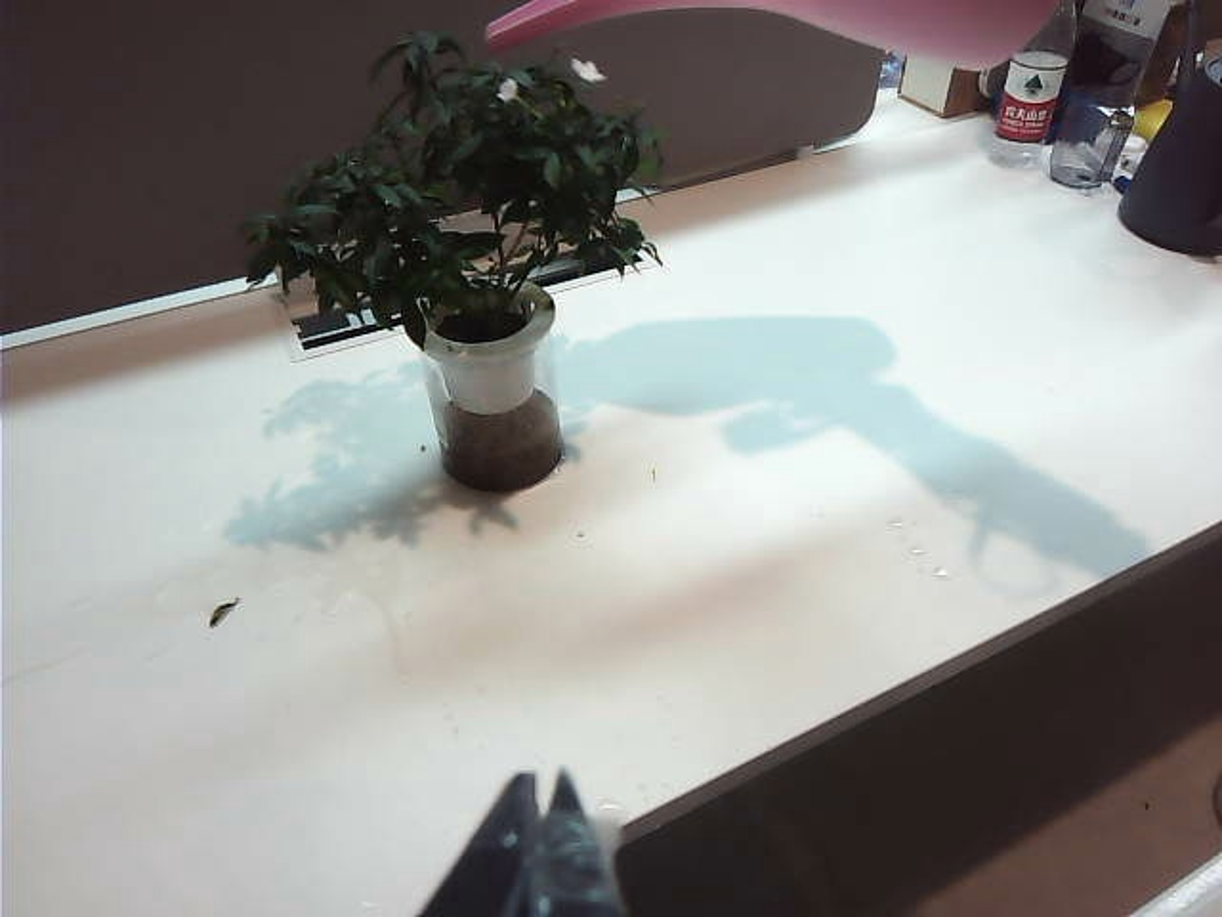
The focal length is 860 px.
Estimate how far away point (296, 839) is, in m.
0.490
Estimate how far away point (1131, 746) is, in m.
1.253
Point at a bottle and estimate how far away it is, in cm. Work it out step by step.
Pixel: (1037, 67)
Opposite edges: (1008, 74), (1060, 89)
Apparent span = √((1060 - 1008)² + (89 - 74)²) = 54 px
True span ≈ 6.4 cm
Depth = focal length × true span / apparent span = 860 × 6.4 / 54 = 101.9 cm
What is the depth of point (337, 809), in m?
0.504
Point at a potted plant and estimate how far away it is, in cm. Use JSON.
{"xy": [485, 176], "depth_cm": 51.1}
